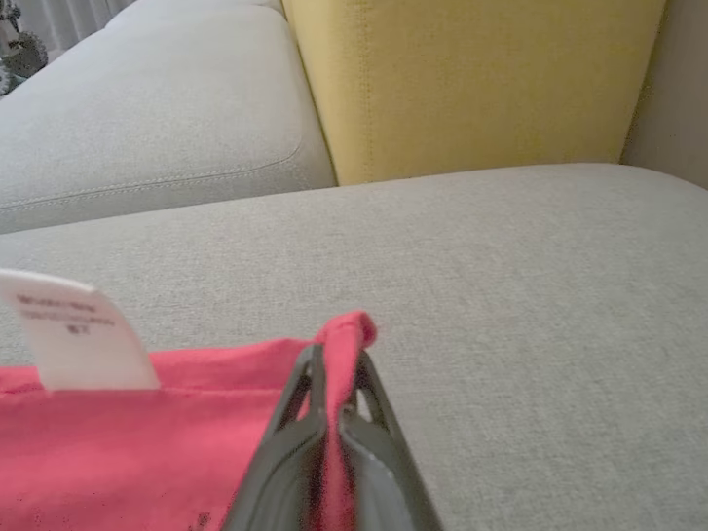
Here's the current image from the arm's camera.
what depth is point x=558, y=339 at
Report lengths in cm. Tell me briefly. About 23.4 cm.
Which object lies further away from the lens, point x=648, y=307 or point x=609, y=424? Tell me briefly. Looks like point x=648, y=307.
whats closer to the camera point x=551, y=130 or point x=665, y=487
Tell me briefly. Point x=665, y=487 is nearer the lens.
